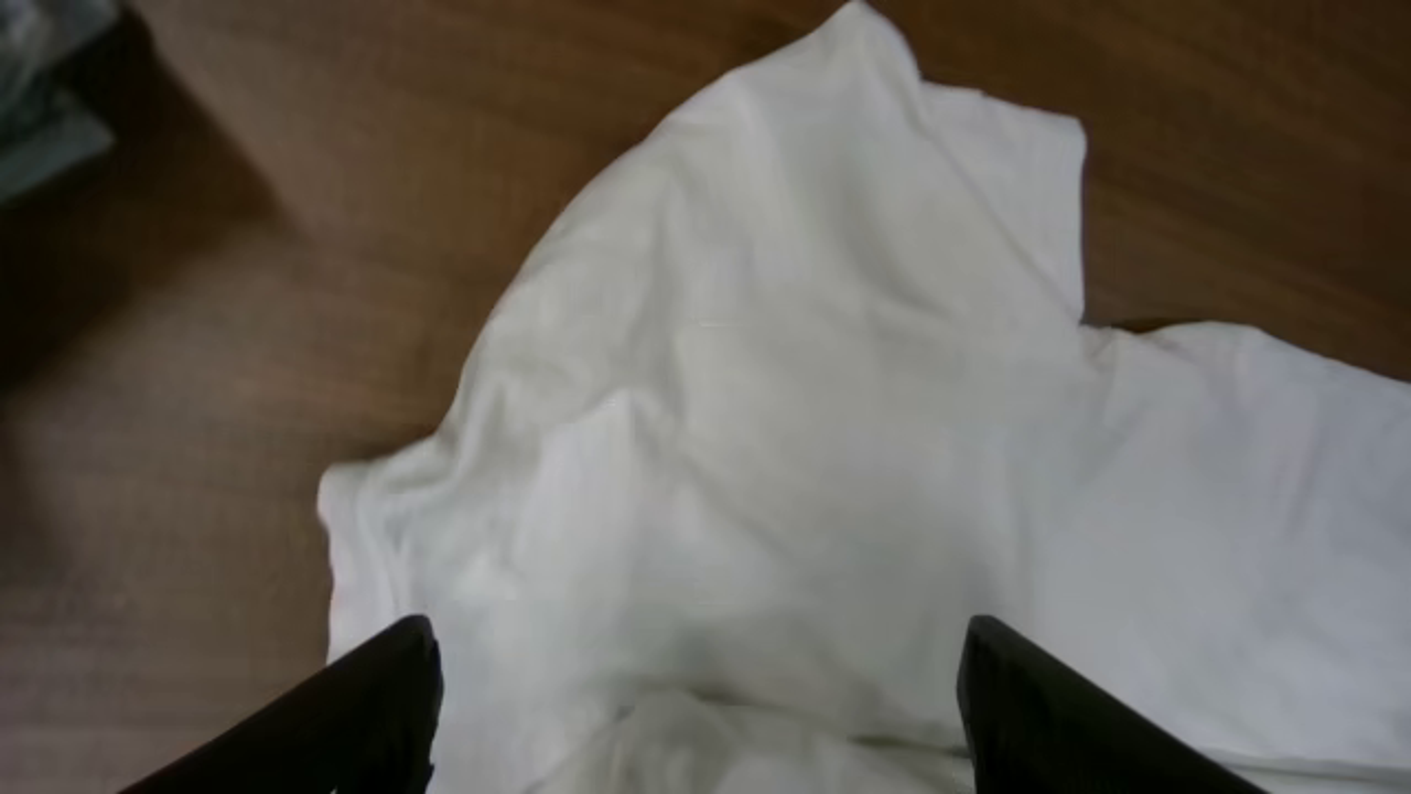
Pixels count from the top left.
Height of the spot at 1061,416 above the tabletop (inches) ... 0.0
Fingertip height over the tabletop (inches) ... 5.3
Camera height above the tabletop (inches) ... 8.8
